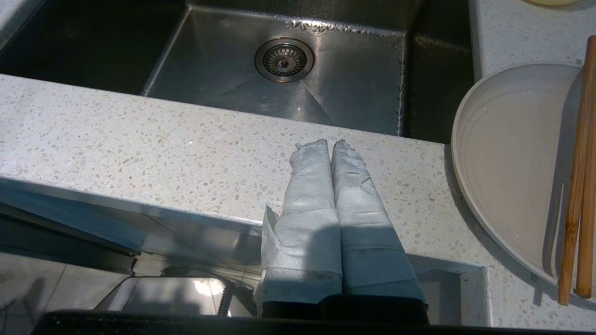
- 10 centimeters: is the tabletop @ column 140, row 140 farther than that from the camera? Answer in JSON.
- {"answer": true}
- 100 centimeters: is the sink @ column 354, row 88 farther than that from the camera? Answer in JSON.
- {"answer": false}
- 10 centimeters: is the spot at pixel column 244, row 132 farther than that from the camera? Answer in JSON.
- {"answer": true}
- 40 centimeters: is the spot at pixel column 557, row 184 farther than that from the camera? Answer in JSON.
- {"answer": false}
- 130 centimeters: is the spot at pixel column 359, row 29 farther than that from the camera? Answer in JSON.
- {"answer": false}
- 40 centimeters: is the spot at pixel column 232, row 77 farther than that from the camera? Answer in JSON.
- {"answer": true}
